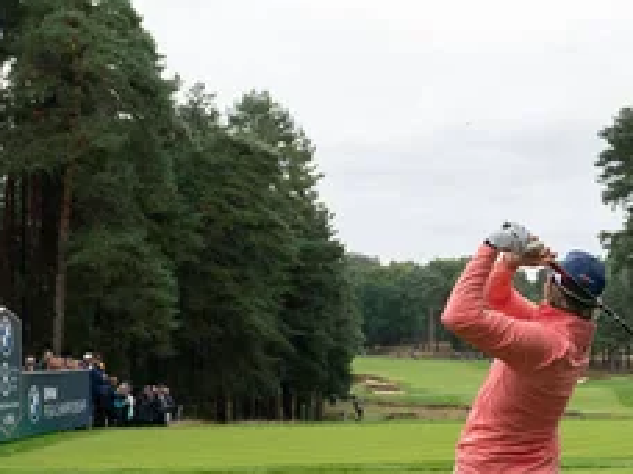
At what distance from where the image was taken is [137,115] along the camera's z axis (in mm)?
51098

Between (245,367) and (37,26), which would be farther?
(245,367)

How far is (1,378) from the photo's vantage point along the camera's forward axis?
28427 mm

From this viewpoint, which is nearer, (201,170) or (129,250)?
(129,250)

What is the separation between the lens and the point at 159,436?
3011 cm

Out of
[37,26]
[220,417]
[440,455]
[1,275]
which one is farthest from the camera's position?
[220,417]

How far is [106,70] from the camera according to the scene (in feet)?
159

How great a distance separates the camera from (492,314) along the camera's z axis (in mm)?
4778

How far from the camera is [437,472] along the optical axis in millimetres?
17620

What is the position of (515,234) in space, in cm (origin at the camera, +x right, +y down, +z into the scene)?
(79, -1, 493)

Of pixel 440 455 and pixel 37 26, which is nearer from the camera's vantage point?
pixel 440 455

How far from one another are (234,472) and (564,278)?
14381 millimetres

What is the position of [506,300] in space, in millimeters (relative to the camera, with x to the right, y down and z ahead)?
(774, 258, 5052)

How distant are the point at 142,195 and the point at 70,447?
28461mm

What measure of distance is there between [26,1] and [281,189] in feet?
76.2

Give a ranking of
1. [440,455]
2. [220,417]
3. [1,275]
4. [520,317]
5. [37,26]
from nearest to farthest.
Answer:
[520,317]
[440,455]
[37,26]
[1,275]
[220,417]

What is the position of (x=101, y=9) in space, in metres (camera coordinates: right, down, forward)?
(-7.84, -8.40, 49.38)

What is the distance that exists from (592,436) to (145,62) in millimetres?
30113

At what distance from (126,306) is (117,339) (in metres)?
6.45

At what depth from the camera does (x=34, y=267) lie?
57335 millimetres

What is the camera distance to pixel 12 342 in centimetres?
2948

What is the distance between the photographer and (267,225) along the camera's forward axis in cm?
6392

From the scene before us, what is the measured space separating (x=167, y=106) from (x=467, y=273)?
4888 cm
